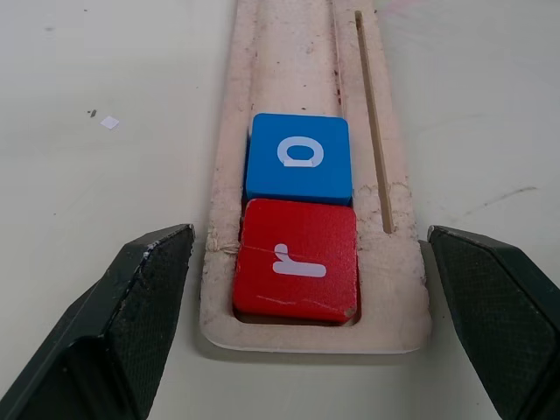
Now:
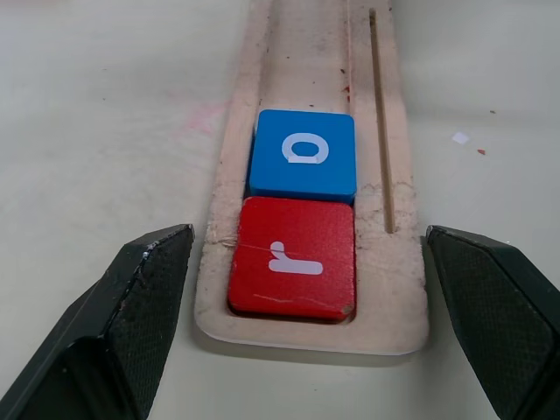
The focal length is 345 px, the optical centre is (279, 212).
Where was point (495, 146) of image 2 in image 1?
out of view
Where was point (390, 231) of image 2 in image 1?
moved
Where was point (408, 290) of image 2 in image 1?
moved
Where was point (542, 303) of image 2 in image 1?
on the gripper
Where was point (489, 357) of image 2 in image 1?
on the gripper
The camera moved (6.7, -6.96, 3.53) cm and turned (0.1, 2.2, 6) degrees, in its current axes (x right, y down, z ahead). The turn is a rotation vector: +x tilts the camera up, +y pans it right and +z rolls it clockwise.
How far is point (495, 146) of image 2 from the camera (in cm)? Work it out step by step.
Same point in image 1: out of view, so can't triangulate
Estimated depth ≈ 11.7 cm
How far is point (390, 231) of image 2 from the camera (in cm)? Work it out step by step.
Same point in image 1: it moved, so can't triangulate
Estimated depth ≈ 9.8 cm
